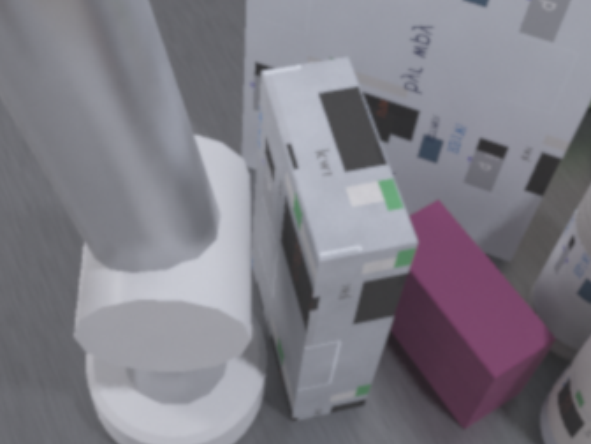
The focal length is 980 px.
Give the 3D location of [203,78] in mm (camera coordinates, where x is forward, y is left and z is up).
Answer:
(647, 62, 96)

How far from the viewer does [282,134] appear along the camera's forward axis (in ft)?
1.340

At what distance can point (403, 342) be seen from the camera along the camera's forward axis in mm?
556

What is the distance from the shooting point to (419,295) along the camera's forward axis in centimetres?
50.7

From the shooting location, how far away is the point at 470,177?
53.7cm

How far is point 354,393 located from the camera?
52.1cm

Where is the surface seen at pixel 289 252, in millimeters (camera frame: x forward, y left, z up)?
(443, 3, -13)

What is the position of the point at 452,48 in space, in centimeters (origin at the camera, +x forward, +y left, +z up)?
(46.0, -7.4, 8.2)

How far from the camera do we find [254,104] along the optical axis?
55.6 cm

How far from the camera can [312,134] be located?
40.9 centimetres

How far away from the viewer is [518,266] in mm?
591

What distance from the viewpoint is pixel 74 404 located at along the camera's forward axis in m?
0.531
